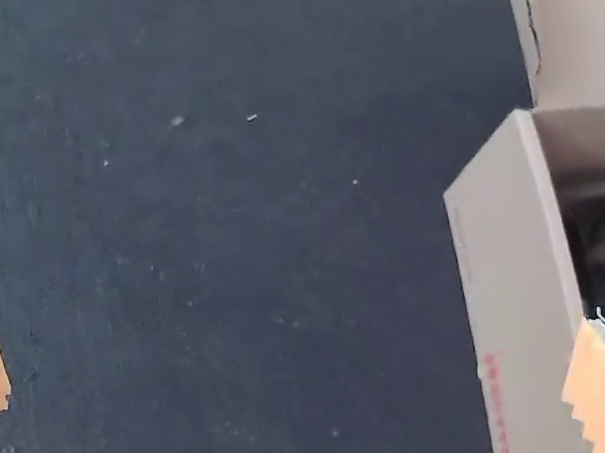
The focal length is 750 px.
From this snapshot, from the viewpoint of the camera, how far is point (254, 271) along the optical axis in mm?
300

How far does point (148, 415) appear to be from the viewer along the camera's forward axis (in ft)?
0.906

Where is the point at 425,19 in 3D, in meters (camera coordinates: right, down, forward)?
(0.061, -0.101, 0.353)

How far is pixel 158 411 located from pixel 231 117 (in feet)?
0.424

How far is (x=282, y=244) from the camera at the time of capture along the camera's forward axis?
30.6cm

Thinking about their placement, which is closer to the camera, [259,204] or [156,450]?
[156,450]

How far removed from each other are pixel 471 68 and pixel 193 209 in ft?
0.491

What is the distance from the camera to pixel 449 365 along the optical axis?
0.977 ft

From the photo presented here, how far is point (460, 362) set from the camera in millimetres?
299

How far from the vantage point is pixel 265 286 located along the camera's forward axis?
29.9 centimetres

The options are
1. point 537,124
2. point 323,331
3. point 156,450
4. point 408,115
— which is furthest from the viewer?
point 408,115

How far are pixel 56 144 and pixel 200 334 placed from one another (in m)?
0.103

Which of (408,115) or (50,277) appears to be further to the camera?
(408,115)

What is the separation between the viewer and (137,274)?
0.294m

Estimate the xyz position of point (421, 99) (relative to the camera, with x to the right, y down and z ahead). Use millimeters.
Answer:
(55, -58, 337)

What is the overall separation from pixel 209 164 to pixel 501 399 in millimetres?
154

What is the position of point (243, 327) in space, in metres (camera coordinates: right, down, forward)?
(-0.023, 0.040, 0.292)

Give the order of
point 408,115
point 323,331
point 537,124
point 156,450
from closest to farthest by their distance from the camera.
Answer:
1. point 537,124
2. point 156,450
3. point 323,331
4. point 408,115

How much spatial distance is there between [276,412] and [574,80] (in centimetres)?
16.7

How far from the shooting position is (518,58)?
353mm

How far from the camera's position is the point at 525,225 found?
0.793ft

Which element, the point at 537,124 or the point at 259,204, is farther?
the point at 259,204

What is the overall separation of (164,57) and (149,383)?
14.5 cm
